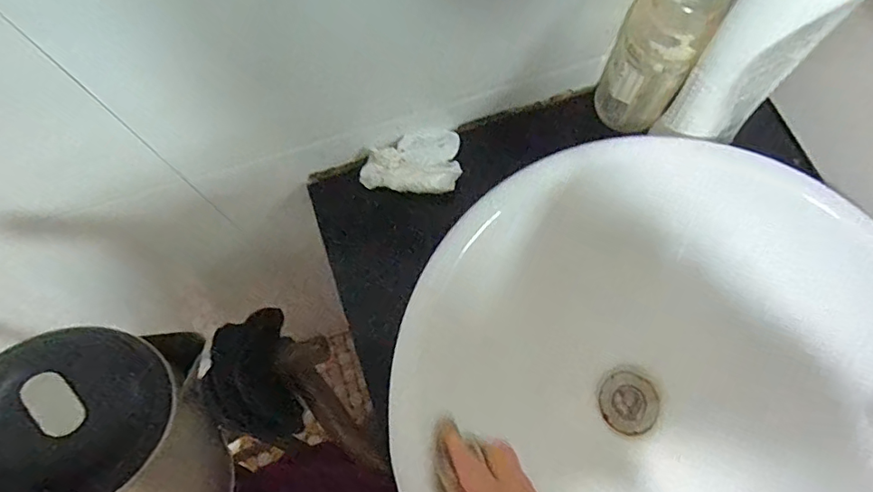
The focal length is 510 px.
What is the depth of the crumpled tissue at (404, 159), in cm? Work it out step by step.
Opposite edges: (360, 170), (462, 170)
Real span ≈ 10.2 cm
Span in pixels = 462 - 360 = 102 px
Depth = focal length * real span / span in pixels = 510 * 10.2 / 102 = 51.0 cm
